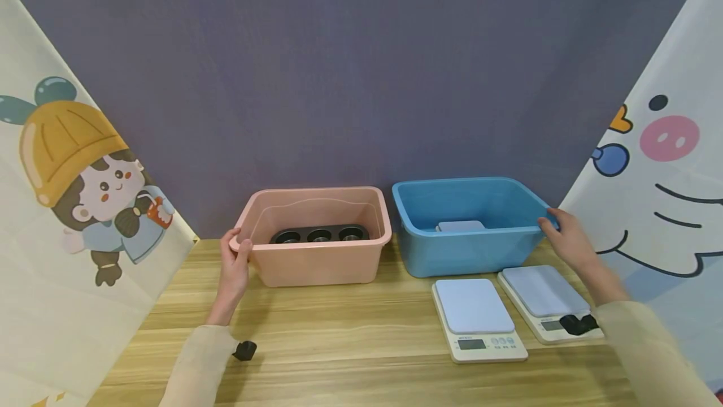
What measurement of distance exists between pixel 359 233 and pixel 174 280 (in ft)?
1.51

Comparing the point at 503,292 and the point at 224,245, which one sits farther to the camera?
the point at 503,292

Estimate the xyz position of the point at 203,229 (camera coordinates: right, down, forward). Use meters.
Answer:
(-0.419, 0.078, 0.714)

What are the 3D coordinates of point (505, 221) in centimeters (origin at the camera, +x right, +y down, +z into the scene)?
(41.1, 5.5, 73.8)

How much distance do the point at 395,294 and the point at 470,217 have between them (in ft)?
1.12

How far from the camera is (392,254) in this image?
0.71 m

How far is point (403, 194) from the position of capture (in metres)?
0.67

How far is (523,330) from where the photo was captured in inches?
20.66

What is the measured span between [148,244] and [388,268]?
0.55m

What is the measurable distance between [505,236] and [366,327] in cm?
35.5

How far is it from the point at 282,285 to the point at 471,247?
1.422ft

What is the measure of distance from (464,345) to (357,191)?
0.42m

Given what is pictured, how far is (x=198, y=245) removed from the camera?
0.74 meters

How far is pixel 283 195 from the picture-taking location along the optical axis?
2.094 ft

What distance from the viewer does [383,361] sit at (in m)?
0.47

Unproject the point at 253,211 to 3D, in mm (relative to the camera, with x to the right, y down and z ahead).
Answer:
(-242, 20, 605)

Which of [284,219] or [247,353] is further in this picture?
[284,219]

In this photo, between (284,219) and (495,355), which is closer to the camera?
(495,355)

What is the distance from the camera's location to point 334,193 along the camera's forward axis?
650mm

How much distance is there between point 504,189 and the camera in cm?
68.8

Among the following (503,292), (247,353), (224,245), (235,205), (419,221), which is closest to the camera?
(247,353)

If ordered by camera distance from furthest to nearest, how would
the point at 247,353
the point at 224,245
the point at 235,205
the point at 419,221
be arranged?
the point at 419,221 → the point at 235,205 → the point at 224,245 → the point at 247,353

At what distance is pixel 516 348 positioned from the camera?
18.80 inches
